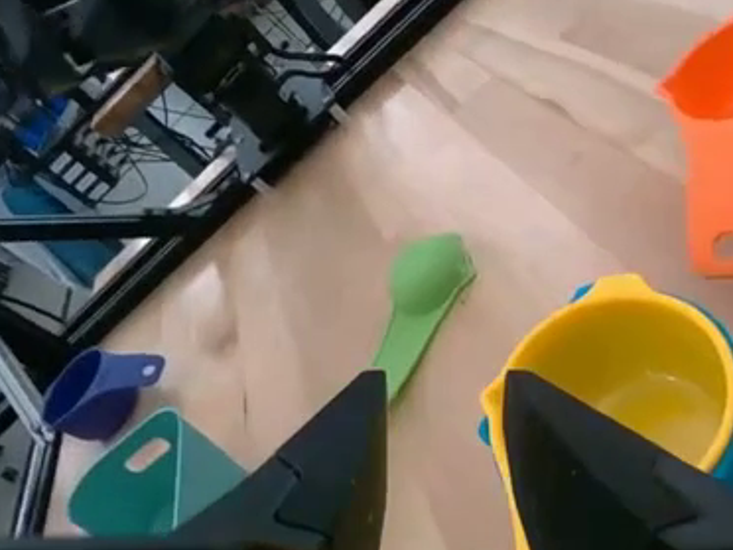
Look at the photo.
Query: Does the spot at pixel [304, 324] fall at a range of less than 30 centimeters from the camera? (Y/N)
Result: N
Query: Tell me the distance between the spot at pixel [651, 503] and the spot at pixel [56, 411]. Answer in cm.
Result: 57.2
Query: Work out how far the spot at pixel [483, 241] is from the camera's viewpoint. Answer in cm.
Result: 38.0
